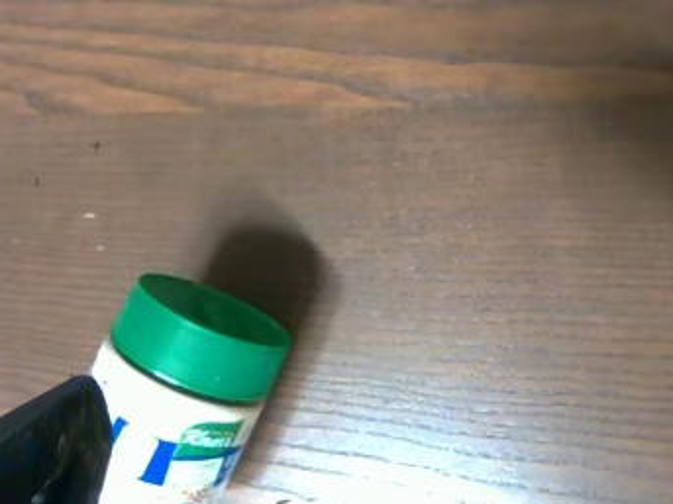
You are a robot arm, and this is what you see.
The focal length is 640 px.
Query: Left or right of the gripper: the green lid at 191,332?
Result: left
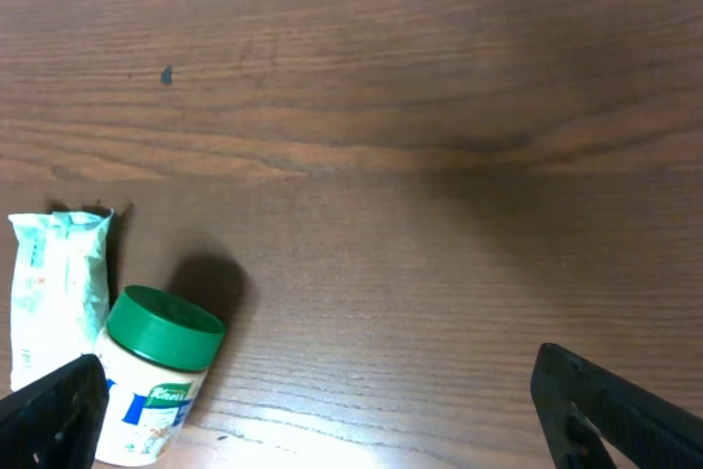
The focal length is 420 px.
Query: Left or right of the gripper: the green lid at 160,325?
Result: left
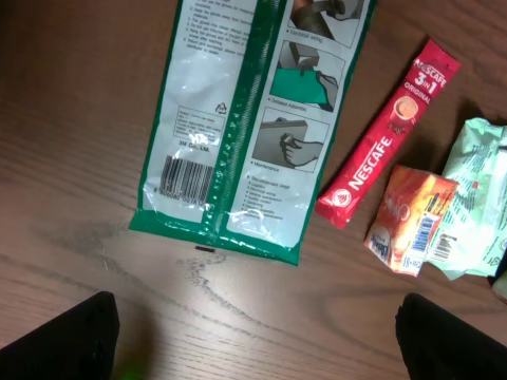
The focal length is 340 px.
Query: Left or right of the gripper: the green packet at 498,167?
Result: right
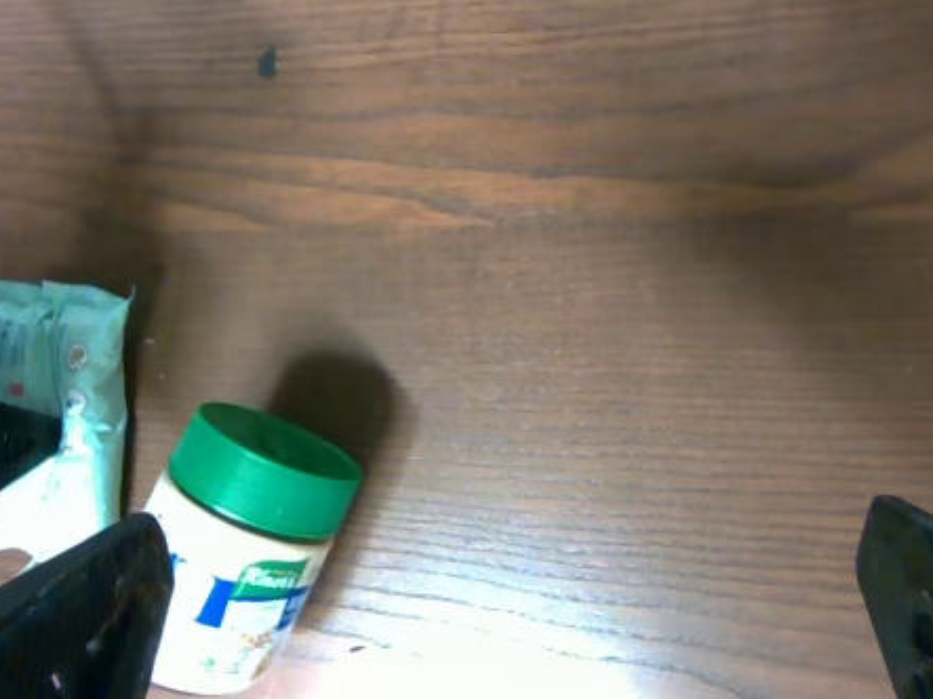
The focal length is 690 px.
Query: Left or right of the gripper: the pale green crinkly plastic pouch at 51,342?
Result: left
